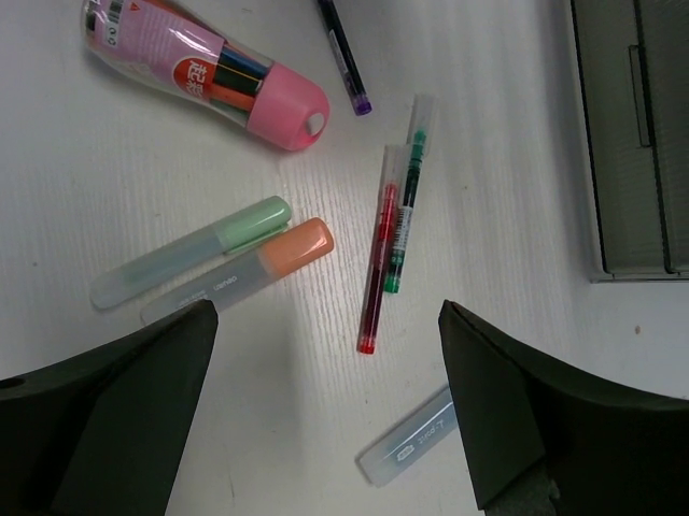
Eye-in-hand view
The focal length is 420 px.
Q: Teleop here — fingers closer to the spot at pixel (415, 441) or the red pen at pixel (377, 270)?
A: The red pen
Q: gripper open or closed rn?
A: It's open
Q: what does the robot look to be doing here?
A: It looks like it's about to pick up pens or markers from the white surface, maybe to put them in the grey bin.
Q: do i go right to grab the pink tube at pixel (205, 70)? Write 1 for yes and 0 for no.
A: 0
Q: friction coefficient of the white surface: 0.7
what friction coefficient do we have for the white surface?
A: 0.7
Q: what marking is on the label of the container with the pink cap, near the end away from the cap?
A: There's a barcode printed on a white patch.
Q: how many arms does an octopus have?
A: An octopus has eight arms.
